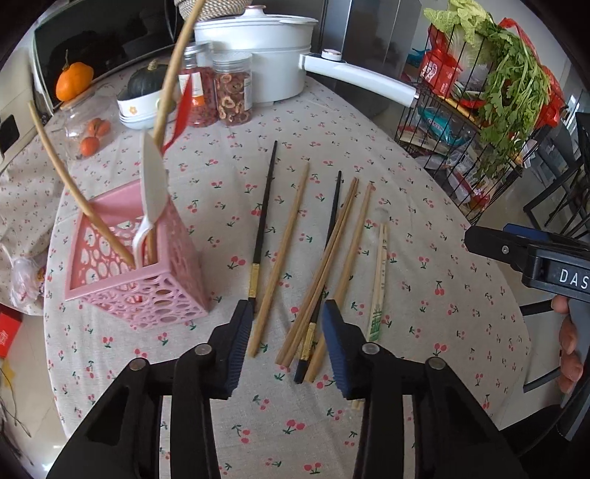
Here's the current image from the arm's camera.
I need the actual distance from the spot at pixel (174, 254) to the spot at pixel (287, 352), not the on-screen one. Give it in mm. Answer in JSON. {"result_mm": 115}
I need the actual distance from the spot at pixel (372, 326) to the spot at pixel (322, 306), not the on-screen one. Give it in mm. Answer in JSON. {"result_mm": 49}
I need the actual distance from the spot at pixel (189, 134) to the spot at pixel (308, 111), not the on-screen one. Give it in mm. Answer in JSON. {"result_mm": 218}
I want to know how far the spot at pixel (308, 111) is from the camera. Give it in mm. Answer in JSON. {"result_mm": 366}
Please determine whether the spot at pixel (287, 352) is closer to the camera than the spot at pixel (174, 254). Answer in JSON. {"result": false}
At what distance from the camera does the spot at pixel (271, 372) appear, in mm? Answer in JSON. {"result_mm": 164}
Estimate the camera's range to the spot at pixel (322, 306). Give it in mm. Answer in JSON. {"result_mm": 194}
